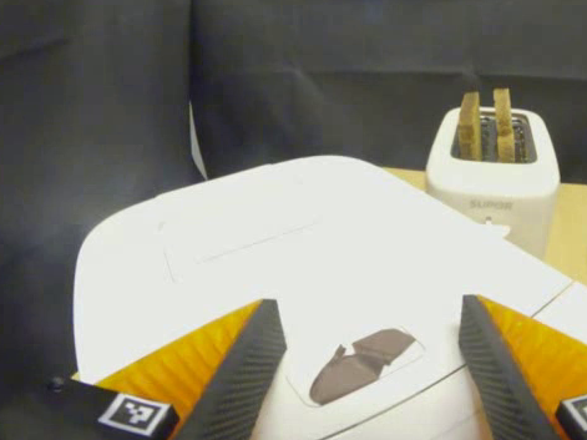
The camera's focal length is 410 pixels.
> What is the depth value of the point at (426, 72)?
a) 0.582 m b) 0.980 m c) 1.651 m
a)
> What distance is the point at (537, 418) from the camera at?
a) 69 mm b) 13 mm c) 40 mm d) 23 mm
a)
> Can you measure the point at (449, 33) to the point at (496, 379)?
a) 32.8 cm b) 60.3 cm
b)
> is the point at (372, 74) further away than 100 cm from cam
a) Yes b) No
b)
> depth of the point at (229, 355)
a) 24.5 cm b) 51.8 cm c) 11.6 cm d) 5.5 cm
c)
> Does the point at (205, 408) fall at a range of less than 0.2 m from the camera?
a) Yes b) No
a)
